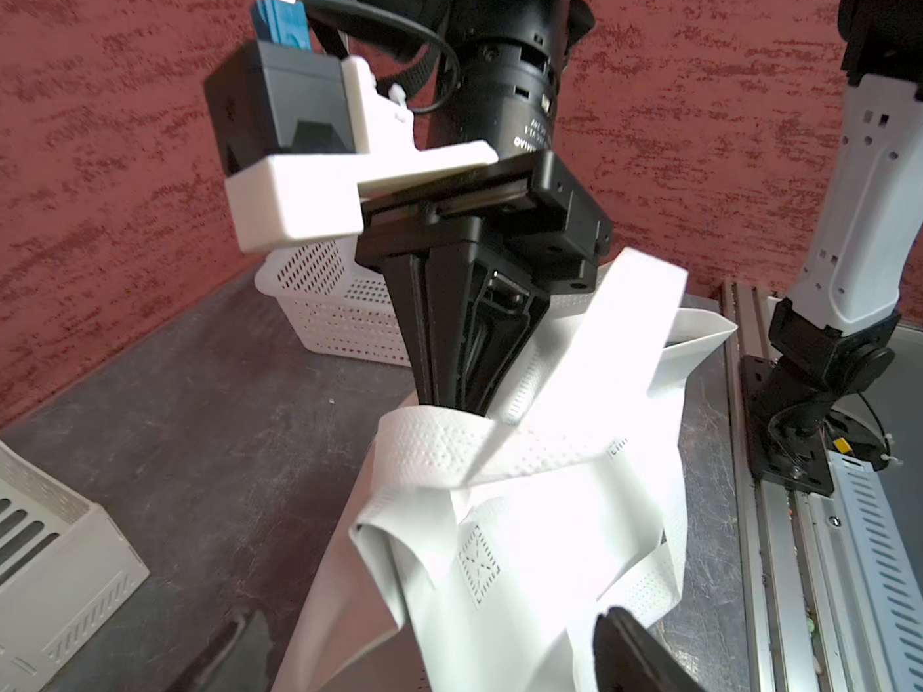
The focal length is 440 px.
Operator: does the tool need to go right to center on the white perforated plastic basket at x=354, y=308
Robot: no
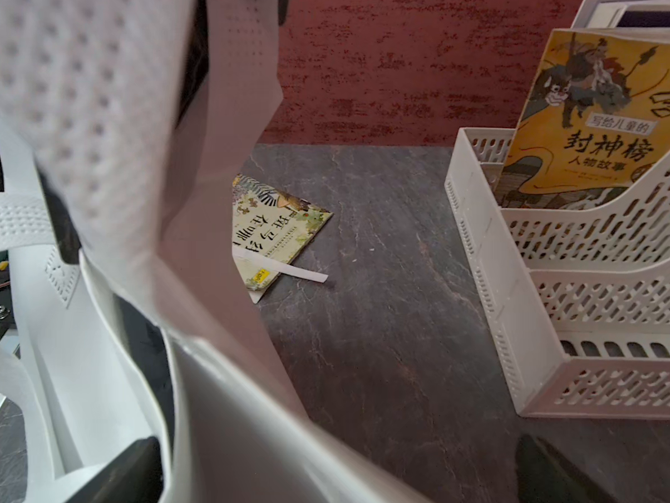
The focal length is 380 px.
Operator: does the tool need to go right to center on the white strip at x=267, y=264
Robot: no
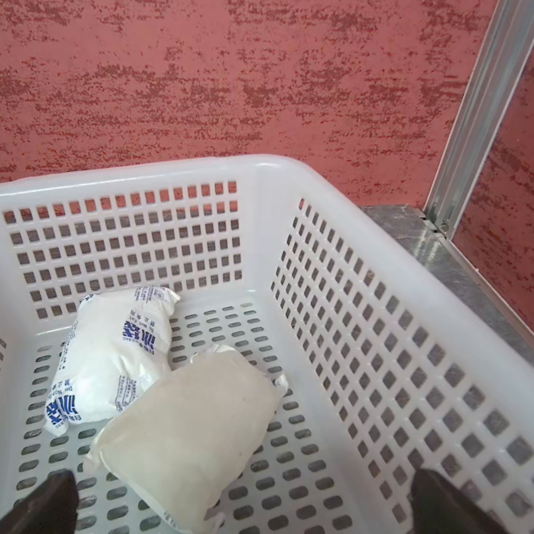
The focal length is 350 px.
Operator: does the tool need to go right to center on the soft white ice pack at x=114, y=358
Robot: no
